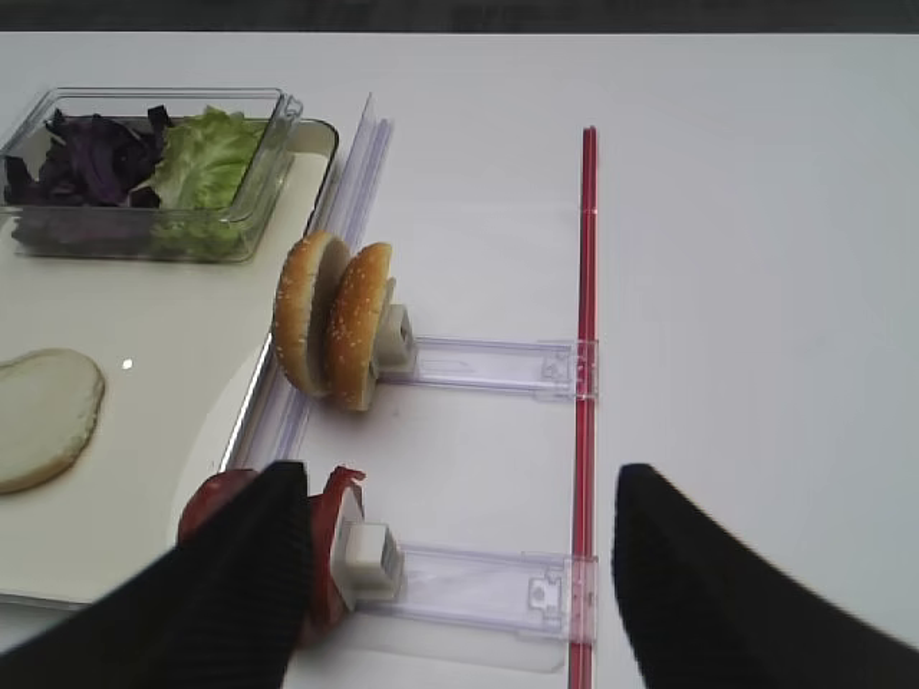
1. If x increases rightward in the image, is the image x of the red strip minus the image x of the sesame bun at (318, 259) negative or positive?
Positive.
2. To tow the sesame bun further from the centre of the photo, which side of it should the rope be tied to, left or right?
Left.
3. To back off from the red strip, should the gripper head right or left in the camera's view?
Left.
